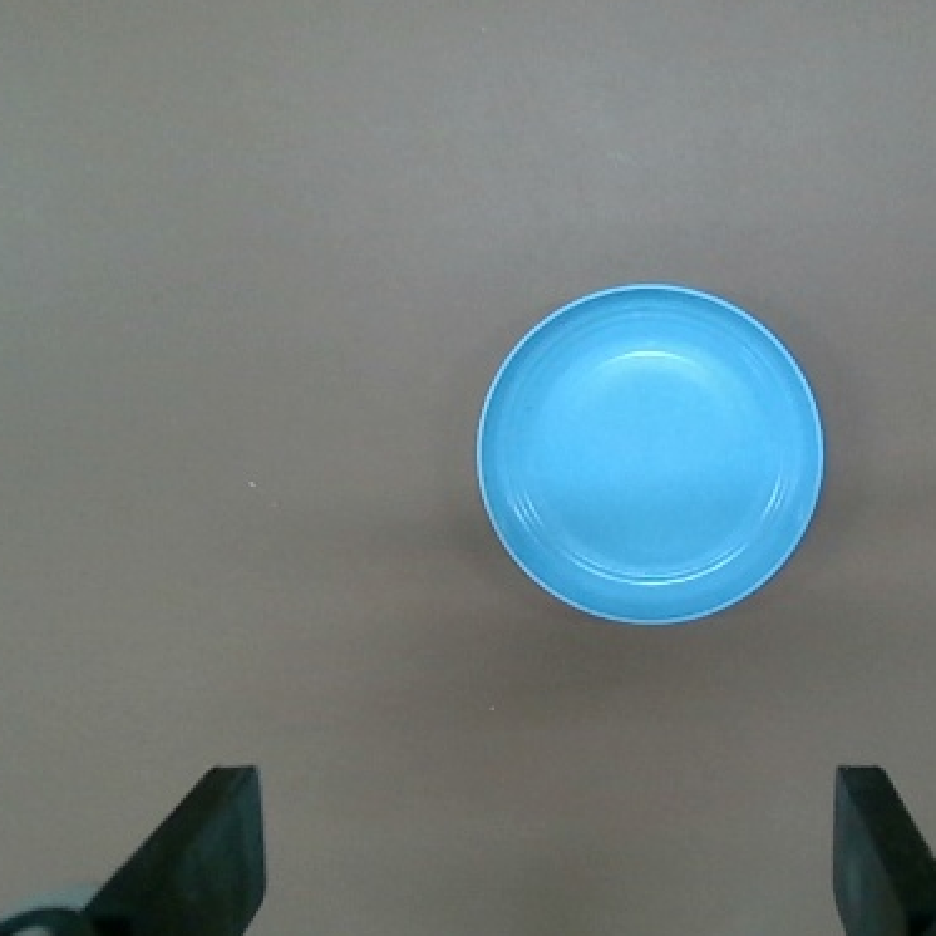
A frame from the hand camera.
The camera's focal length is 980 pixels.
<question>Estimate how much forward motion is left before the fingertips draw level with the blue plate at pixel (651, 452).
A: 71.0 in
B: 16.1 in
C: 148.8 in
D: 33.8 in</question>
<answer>B</answer>
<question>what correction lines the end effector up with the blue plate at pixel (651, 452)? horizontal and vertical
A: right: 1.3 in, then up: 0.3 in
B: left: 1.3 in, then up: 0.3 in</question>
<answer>A</answer>
